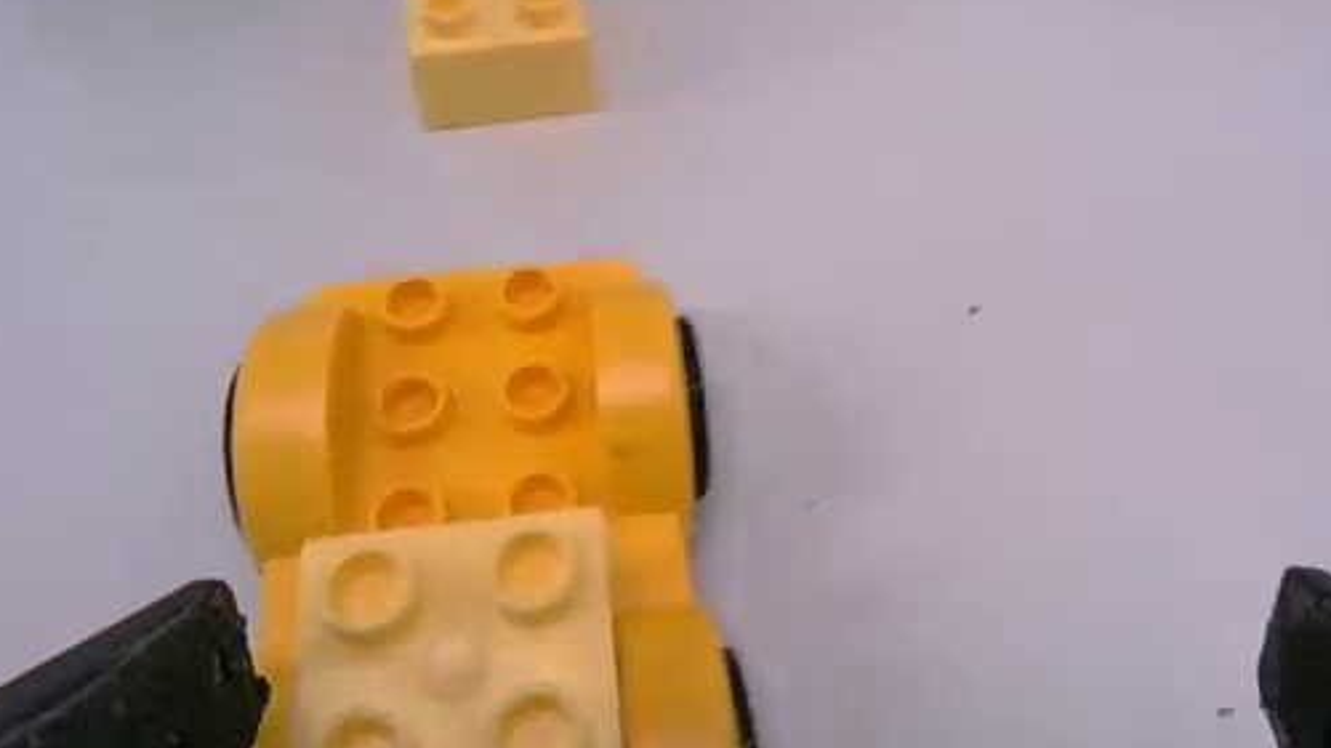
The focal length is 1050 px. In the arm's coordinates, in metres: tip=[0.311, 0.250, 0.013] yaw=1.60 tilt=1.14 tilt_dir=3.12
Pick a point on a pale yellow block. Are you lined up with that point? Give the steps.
Pale yellow block: at (451, 693)
Spot straight below the gripper: (742, 699)
Gap right in the picture ≈ -0.029 m
Gap up in the picture ≈ -0.002 m
Picture right, in the arm's axes = (cos(yaw), sin(yaw)) = (cos(1.60), sin(1.60)) = (-0.029, 1.000)
Picture up, in the arm's axes = (-sin(yaw), cos(yaw)) = (-1.000, -0.029)
Move = gap right · picture right + gap up · picture up = -0.029 · (-0.029, 1.000) + (-0.002) · (-1.000, -0.029) = (0.003, -0.029) m
Goal = tip + move = (0.311, 0.250) + (0.003, -0.029) = (0.314, 0.221) m
Distance to move = √(0.003² + (-0.029)²) = 0.029 m
Lined up (within 0.02 m)? 0.029 ≥ 0.02, so no
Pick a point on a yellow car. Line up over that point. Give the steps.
Yellow car: at (477, 376)
Spot straight below the gripper: (742, 699)
Gap right in the picture ≈ -0.036 m
Gap up in the picture ≈ 0.044 m
Picture right, in the arm's axes = (cos(yaw), sin(yaw)) = (cos(1.60), sin(1.60)) = (-0.029, 1.000)
Picture up, in the arm's axes = (-sin(yaw), cos(yaw)) = (-1.000, -0.029)
Move = gap right · picture right + gap up · picture up = -0.036 · (-0.029, 1.000) + 0.044 · (-1.000, -0.029) = (-0.043, -0.037) m
Goal = tip + move = (0.311, 0.250) + (-0.043, -0.037) = (0.268, 0.213) m
Distance to move = √((-0.043)² + (-0.037)²) = 0.057 m
Lined up already (within 0.02 m)? 0.057 ≥ 0.02, so no
